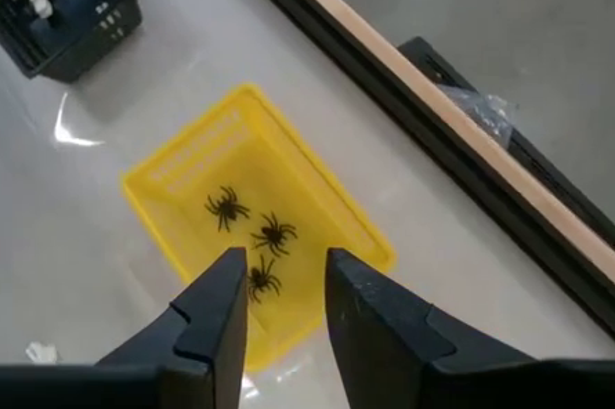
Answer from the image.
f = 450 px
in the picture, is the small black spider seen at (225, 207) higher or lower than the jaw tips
Higher.

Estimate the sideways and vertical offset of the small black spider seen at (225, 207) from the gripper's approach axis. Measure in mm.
31 mm left and 70 mm down.

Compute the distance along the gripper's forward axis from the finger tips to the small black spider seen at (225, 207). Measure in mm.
218 mm.

